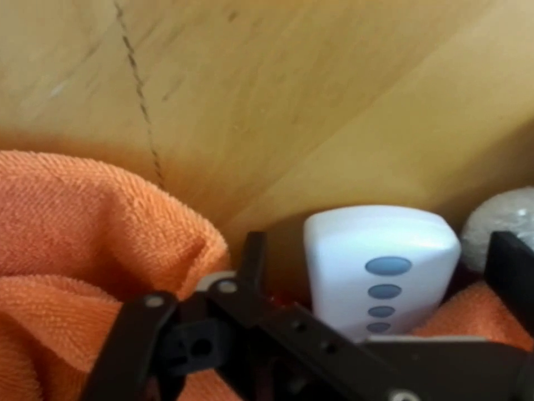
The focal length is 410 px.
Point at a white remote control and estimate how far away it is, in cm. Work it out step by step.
Pixel: (381, 264)
Edges: (309, 280), (458, 260)
Span in pixels = √((458 − 309)² + (280 − 260)²) = 150 px
True span ≈ 5.8 cm
Depth = focal length × true span ÷ span in pixels = 410 × 5.8 ÷ 150 = 15.9 cm
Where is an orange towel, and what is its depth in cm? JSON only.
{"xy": [72, 228], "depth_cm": 15.8}
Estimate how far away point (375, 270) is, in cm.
15.6
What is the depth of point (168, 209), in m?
0.151
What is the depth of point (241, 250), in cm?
18.1
